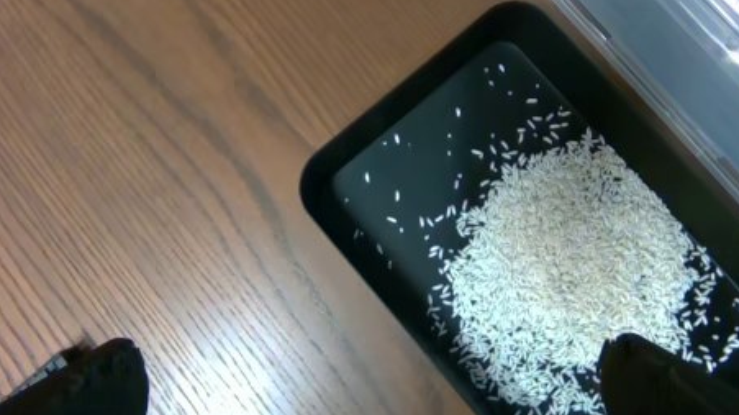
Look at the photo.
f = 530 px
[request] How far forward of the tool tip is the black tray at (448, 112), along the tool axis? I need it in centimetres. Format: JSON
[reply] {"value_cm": 26.5}
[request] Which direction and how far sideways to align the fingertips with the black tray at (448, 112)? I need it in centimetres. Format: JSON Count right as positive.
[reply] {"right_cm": 5.2}
